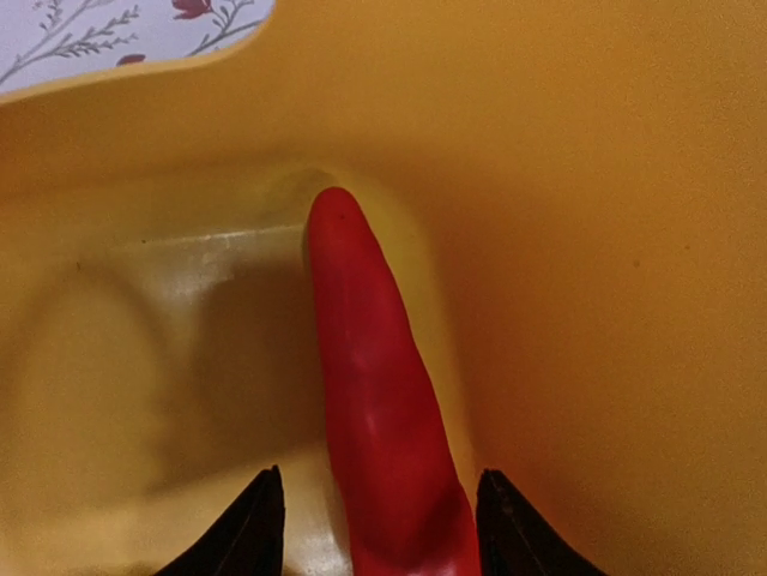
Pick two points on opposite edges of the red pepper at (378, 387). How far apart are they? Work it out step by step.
True size ≈ 2.6 cm
Edge pixels: (324, 399), (428, 377)
Size in pixels = sqrt((428 - 324)^2 + (399 - 377)^2) = 106 px
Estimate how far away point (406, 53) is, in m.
0.065
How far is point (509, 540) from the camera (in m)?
0.068
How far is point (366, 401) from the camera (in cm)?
9.1
